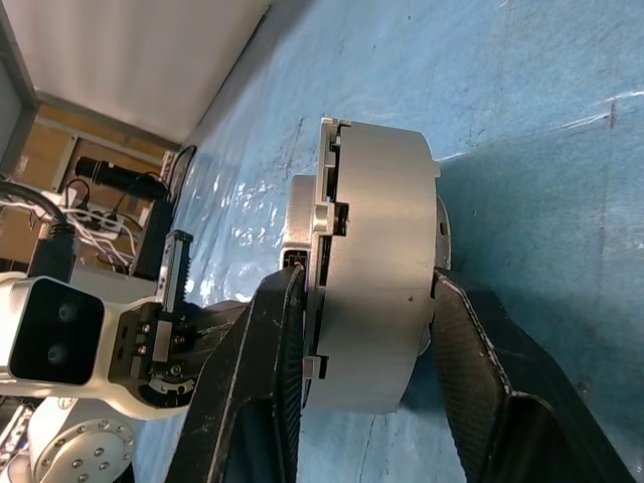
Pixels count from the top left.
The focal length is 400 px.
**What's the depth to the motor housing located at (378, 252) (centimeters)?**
9.1 cm

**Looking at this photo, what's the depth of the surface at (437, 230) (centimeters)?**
10.5 cm

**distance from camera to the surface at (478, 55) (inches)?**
6.0 in

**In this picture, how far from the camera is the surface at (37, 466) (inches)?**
10.0 in

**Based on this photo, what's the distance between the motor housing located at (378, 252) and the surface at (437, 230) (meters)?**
0.023 m

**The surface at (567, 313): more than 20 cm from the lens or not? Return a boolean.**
false

